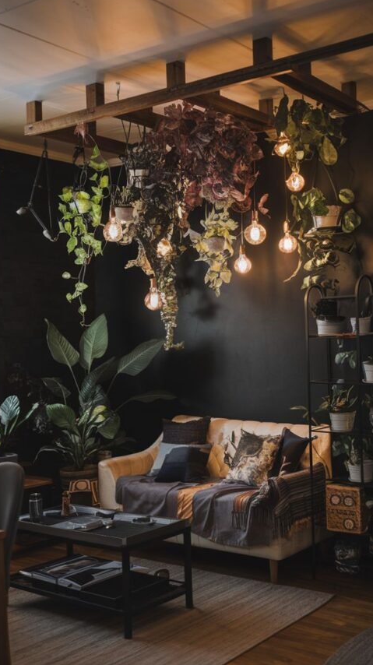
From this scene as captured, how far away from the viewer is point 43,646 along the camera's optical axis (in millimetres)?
3945

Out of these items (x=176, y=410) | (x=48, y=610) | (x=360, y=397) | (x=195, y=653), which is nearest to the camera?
(x=195, y=653)

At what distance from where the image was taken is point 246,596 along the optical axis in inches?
183

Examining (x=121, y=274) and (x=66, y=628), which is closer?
(x=66, y=628)

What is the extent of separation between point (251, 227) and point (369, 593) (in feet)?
8.03

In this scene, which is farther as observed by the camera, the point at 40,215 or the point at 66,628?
the point at 40,215

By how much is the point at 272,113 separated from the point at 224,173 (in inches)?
25.5

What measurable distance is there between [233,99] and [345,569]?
3257mm

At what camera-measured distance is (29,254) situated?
21.6 ft

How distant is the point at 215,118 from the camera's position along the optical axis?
4.94 m

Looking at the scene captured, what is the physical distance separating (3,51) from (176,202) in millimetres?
1553

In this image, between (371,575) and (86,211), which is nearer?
(371,575)

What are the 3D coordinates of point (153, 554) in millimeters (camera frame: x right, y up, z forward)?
(-237, -1607, 5646)

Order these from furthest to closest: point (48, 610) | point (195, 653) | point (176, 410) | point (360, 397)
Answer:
point (176, 410)
point (360, 397)
point (48, 610)
point (195, 653)

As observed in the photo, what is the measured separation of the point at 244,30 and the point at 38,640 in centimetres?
334

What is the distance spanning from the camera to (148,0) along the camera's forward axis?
3717mm

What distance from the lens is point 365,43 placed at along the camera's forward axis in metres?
3.78

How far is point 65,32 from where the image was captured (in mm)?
4089

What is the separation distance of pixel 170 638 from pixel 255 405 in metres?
2.37

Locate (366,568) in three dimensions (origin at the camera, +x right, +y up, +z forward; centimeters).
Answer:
(119, -155, 515)

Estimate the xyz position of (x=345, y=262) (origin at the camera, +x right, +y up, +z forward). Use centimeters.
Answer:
(111, 49, 551)

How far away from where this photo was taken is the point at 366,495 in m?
4.98

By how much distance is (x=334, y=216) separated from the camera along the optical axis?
5234 millimetres
